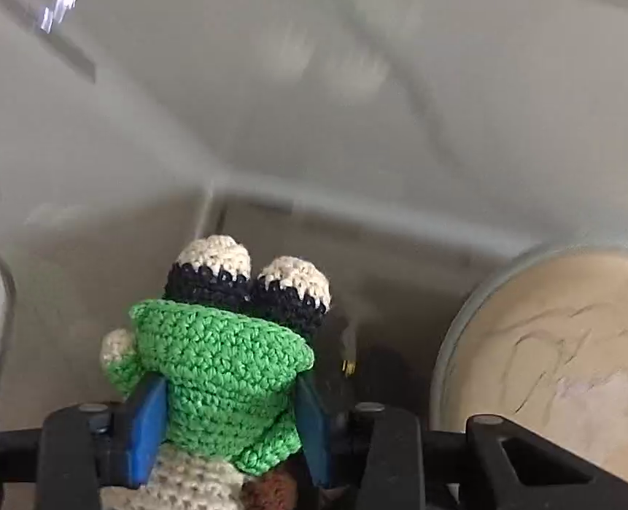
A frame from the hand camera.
the spot at pixel (x=338, y=457) camera depth (centimeters): 9.6
straight-line distance the spot at pixel (x=72, y=373) to the spot at pixel (x=155, y=136) (centimeters): 12.3
range to the spot at pixel (x=166, y=238) (centimeters): 24.3
the spot at pixel (x=39, y=396) → the spot at pixel (x=338, y=457) length (centimeters): 20.6
greater camera distance (the spot at pixel (x=155, y=136), the spot at pixel (x=289, y=411)): spot at pixel (x=155, y=136)
distance the spot at pixel (x=289, y=411) to the spot at pixel (x=87, y=176) (centimeters): 18.7
the spot at pixel (x=39, y=396) z distance from camera (centimeters): 24.1
depth at the spot at pixel (x=87, y=176) (centimeters): 25.5
